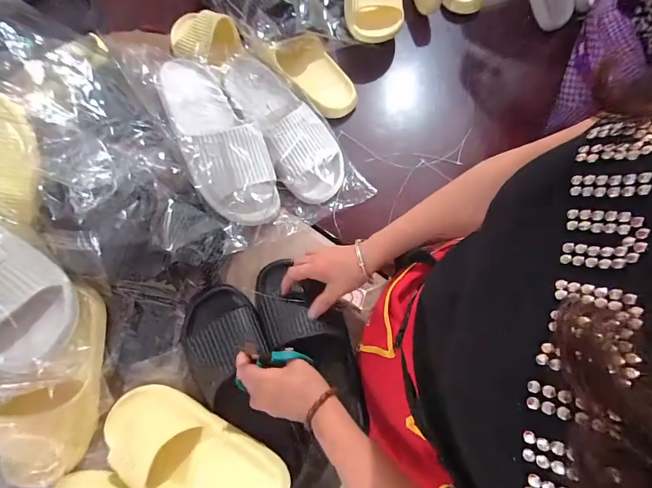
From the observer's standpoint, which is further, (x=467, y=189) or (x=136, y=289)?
(x=136, y=289)

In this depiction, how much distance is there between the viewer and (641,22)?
456mm

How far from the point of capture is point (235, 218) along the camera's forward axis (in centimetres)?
53.2

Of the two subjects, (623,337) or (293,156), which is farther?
(293,156)

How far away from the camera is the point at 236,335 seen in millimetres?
472

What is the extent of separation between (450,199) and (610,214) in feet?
0.759

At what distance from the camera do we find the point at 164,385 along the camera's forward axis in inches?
18.85

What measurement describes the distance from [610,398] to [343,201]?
467 millimetres

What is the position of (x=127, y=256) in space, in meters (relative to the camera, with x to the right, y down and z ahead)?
(-0.245, 0.016, 0.444)

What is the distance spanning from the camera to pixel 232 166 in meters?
0.506

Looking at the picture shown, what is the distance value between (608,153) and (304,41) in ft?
1.760

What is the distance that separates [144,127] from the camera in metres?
0.506

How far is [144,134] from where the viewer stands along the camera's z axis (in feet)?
1.653

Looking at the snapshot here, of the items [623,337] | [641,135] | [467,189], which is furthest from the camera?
[467,189]

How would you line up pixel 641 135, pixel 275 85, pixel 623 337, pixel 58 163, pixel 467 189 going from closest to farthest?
pixel 623 337 < pixel 641 135 < pixel 467 189 < pixel 58 163 < pixel 275 85

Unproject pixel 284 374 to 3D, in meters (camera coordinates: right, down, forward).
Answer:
(-0.049, 0.153, 0.422)

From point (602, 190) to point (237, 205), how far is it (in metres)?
0.441

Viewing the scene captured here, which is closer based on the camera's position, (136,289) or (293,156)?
(136,289)

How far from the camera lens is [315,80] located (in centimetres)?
67.4

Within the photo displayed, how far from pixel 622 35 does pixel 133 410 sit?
87.6 centimetres

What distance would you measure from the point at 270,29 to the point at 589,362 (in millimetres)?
603

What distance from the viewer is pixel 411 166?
0.610 metres

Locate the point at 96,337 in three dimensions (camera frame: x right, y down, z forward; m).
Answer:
(-0.290, 0.118, 0.454)
